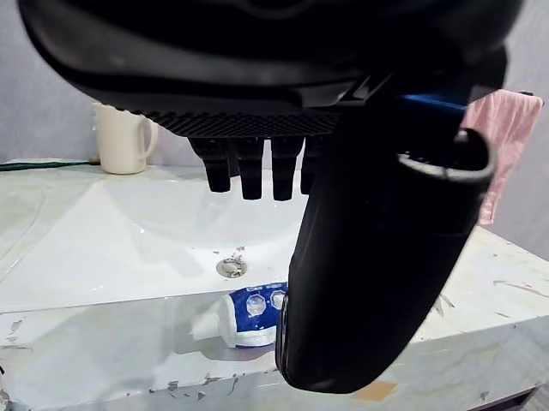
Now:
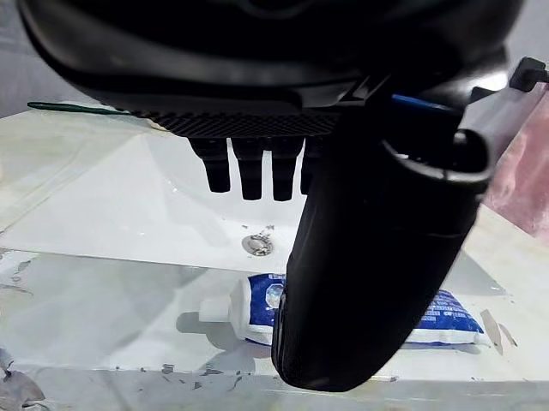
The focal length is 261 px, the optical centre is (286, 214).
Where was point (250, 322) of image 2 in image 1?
[238, 330]
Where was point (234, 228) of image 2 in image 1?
[206, 255]
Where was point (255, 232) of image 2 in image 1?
[227, 256]
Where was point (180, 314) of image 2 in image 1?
[175, 339]
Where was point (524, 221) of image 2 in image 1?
hidden
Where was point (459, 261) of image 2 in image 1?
hidden
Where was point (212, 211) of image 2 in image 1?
[181, 243]
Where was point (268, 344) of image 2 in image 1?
[257, 346]
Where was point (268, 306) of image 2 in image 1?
[250, 315]
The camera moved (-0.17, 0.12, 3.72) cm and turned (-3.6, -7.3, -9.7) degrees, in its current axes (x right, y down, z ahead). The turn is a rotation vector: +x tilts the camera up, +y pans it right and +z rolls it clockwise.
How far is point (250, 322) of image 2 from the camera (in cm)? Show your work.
Same point in image 1: (238, 330)
Lens distortion: small
Without the rotation = (238, 330) rotated by (3.6, 7.3, 9.7) degrees = (256, 302)
Shift in y = 302 - 322 = -20 px
Pixels from centre = 302 - 214 = 88 px
Depth = (focal length · move down - pixels from centre · move ahead) / shift = (261 · 0.12 - 88 · 3.72) / (-20) = (31.32 - 327.36) / (-20) = -296.04 / (-20) = 14.8 cm
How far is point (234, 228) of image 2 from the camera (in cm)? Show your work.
Same point in image 1: (206, 255)
Lens distortion: small
Without the rotation = (206, 255) rotated by (3.6, 7.3, 9.7) degrees = (237, 227)
Shift in x = 237 - 234 = 3 px, too small to triangulate
Depth by eye ≈ 47.9 cm
